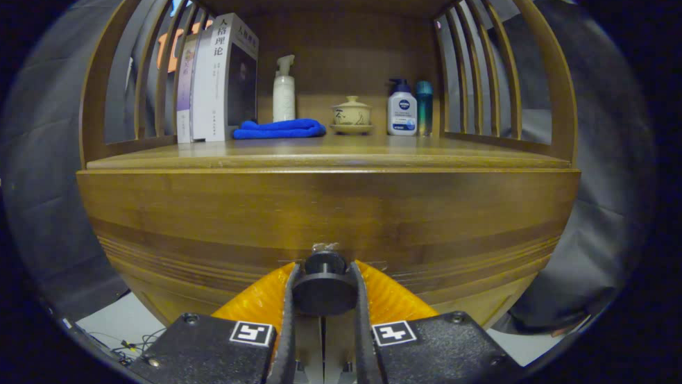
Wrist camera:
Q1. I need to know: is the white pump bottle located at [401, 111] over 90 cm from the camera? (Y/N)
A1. N.

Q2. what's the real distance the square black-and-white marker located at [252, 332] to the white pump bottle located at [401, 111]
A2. 46.3 cm.

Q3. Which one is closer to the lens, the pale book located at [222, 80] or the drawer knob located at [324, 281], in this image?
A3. The drawer knob.

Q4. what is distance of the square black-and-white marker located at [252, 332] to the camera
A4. 5.8 cm.

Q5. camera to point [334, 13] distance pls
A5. 35.4 cm.

